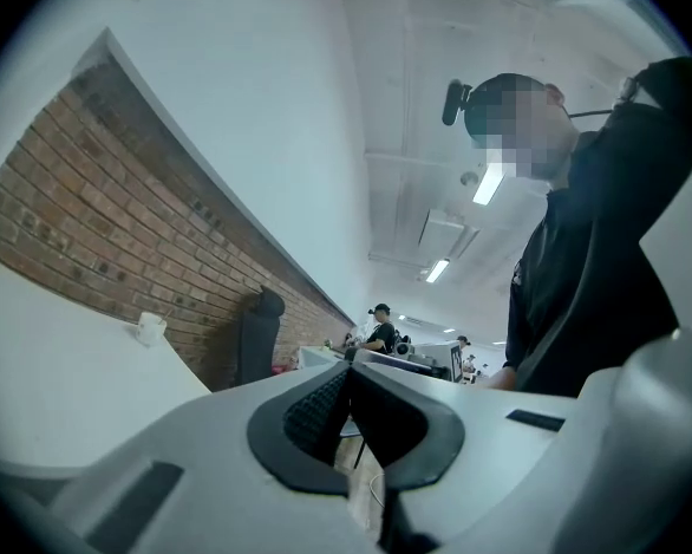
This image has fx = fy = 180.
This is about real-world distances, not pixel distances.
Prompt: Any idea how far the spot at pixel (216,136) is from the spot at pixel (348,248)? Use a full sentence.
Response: The estimated distance from the spot at pixel (348,248) to the spot at pixel (216,136) is 193.9 centimetres.

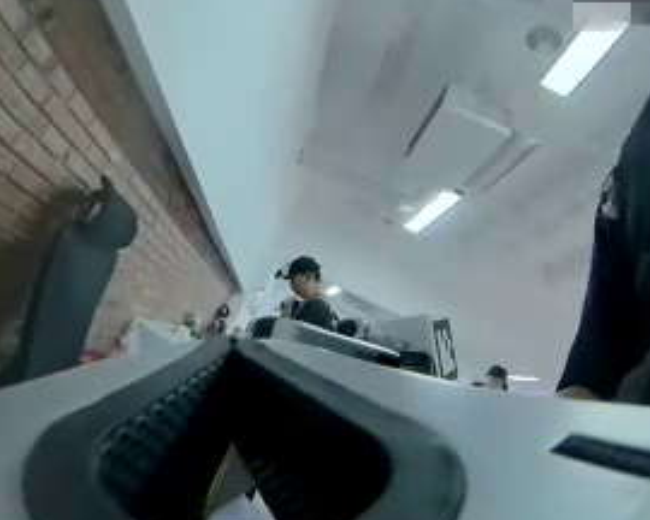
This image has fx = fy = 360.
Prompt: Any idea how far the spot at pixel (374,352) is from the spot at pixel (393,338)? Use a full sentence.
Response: The estimated distance from the spot at pixel (393,338) to the spot at pixel (374,352) is 7.2 centimetres.

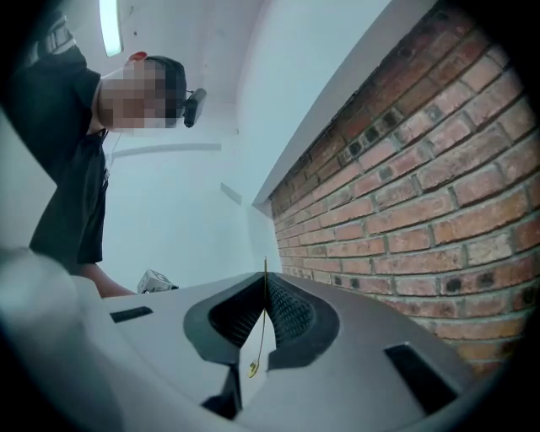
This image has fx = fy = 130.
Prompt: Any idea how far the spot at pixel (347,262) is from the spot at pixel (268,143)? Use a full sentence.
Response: The estimated distance from the spot at pixel (268,143) to the spot at pixel (347,262) is 59.7 centimetres.

